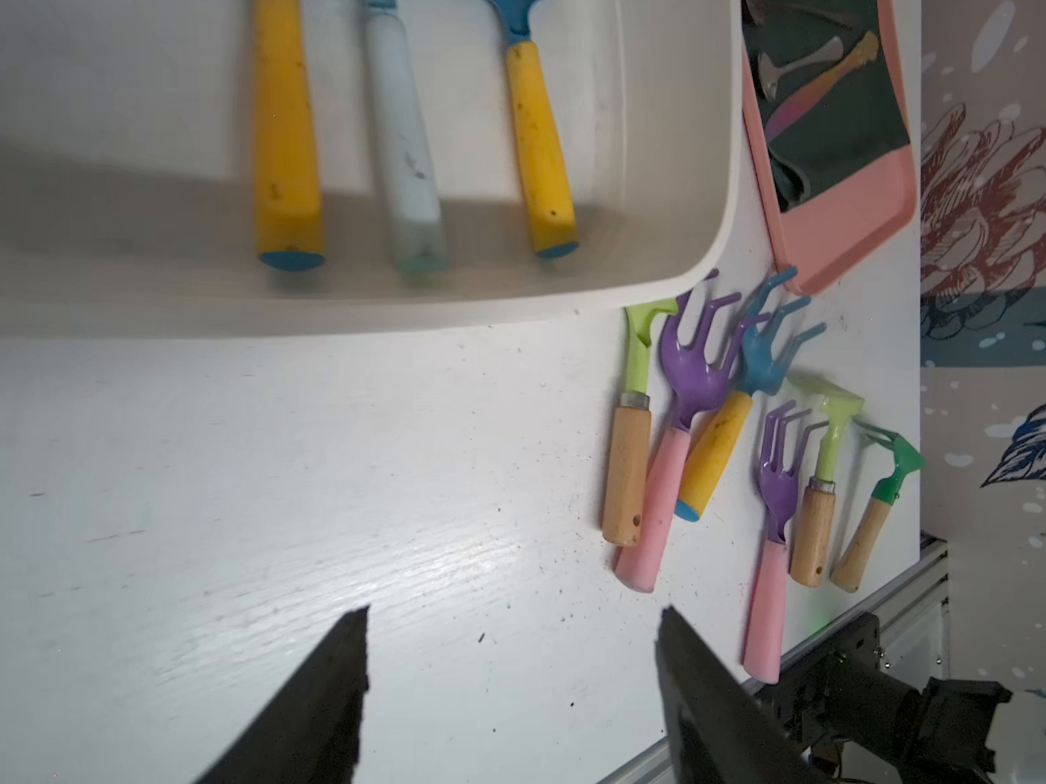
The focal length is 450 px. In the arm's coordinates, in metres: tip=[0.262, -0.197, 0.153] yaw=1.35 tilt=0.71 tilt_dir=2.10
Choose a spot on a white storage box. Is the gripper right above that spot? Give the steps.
White storage box: at (67, 197)
Where the gripper would land: (356, 485)
Offset right in the picture ≈ -0.099 m
Offset up in the picture ≈ 0.109 m
Picture right, in the arm's axes = (cos(yaw), sin(yaw)) = (cos(1.35), sin(1.35)) = (0.219, 0.976)
Picture up, in the arm's axes = (-sin(yaw), cos(yaw)) = (-0.976, 0.219)
Move = offset right × picture right + offset up × picture up = -0.099 × (0.219, 0.976) + 0.109 × (-0.976, 0.219) = (-0.128, -0.073) m
Target = tip + move = (0.262, -0.197) + (-0.128, -0.073) = (0.134, -0.270) m
Distance to move = √((-0.128)² + (-0.073)²) = 0.147 m
Lined up (within 0.02 m)? 0.147 ≥ 0.02, so no
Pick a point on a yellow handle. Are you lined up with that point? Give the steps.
Yellow handle: at (544, 177)
Where the gripper would land: (356, 485)
Offset right in the picture ≈ 0.091 m
Offset up in the picture ≈ 0.146 m
Picture right, in the arm's axes = (cos(yaw), sin(yaw)) = (cos(1.35), sin(1.35)) = (0.219, 0.976)
Picture up, in the arm's axes = (-sin(yaw), cos(yaw)) = (-0.976, 0.219)
Move = offset right × picture right + offset up × picture up = 0.091 × (0.219, 0.976) + 0.146 × (-0.976, 0.219) = (-0.123, 0.121) m
Target = tip + move = (0.262, -0.197) + (-0.123, 0.121) = (0.139, -0.076) m
Distance to move = √((-0.123)² + 0.121²) = 0.173 m
Lined up (within 0.02 m)? 0.173 ≥ 0.02, so no
